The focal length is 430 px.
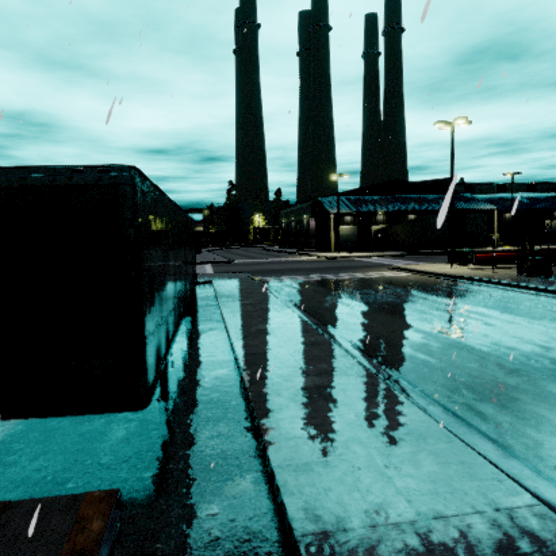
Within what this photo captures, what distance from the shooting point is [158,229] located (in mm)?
6900

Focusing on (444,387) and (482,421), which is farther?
(444,387)

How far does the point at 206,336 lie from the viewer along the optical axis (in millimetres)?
14001

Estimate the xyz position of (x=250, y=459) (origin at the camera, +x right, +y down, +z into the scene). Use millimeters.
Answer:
(-400, 2612, 6260)

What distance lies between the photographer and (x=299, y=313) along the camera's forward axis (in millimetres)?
14970

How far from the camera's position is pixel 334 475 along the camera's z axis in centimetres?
498

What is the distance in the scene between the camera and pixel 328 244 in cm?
6416

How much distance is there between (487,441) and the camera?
18.6ft

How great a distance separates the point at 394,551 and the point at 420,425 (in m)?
2.63

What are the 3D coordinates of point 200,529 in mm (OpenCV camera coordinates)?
(-857, 2773, 4775)

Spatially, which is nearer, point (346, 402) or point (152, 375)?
point (152, 375)

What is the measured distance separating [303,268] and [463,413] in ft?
100

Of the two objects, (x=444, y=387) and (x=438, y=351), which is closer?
(x=444, y=387)

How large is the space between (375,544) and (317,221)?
60.7 metres

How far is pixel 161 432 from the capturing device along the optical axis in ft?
23.5

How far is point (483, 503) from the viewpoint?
445cm

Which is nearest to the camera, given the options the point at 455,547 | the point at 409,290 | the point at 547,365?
the point at 455,547

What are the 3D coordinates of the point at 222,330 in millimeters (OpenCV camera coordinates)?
(-1918, 1806, 14746)

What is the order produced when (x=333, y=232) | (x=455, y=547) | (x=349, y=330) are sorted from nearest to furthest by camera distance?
(x=455, y=547) < (x=349, y=330) < (x=333, y=232)

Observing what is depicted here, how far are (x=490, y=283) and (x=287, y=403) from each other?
1934cm

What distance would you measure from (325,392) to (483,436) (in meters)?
2.45

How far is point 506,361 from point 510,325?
4217 millimetres

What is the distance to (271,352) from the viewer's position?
33.4 feet
